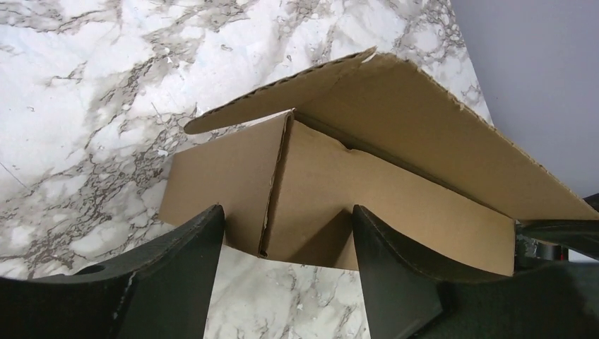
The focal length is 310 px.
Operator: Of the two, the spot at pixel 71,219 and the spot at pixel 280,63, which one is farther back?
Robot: the spot at pixel 280,63
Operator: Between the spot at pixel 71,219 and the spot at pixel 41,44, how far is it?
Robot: 133 mm
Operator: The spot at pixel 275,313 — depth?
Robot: 329 mm
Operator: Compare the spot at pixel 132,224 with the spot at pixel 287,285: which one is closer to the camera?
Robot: the spot at pixel 132,224
